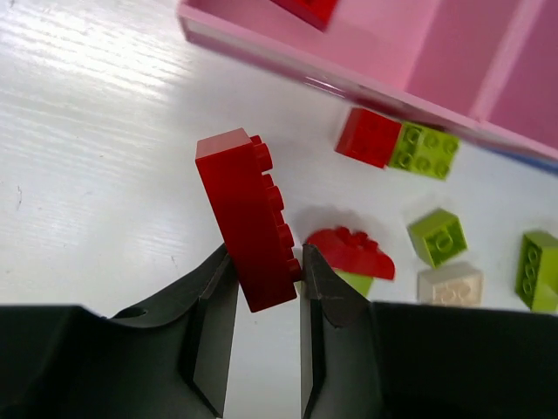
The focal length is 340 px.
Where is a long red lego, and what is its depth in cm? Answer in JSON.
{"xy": [248, 218], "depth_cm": 11.8}
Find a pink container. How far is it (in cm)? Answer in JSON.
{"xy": [384, 52], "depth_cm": 22.0}
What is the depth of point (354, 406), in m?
0.037
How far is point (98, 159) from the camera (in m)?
0.205
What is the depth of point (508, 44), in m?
0.164
